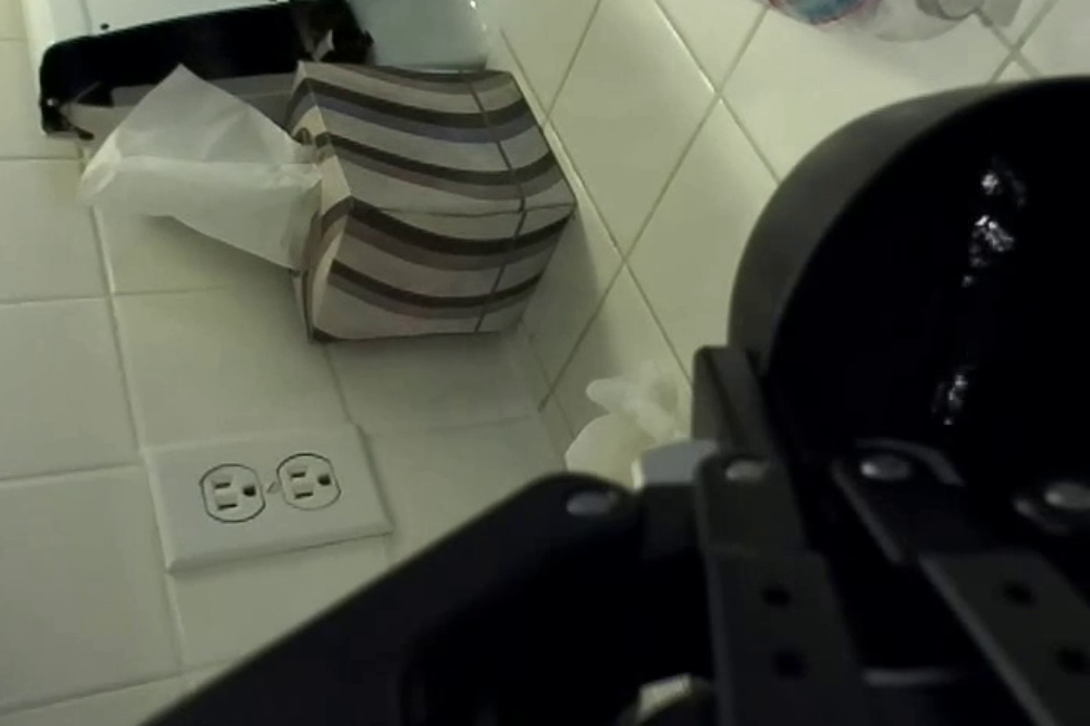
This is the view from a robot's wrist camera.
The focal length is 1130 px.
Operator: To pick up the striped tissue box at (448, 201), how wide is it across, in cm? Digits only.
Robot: 13.5
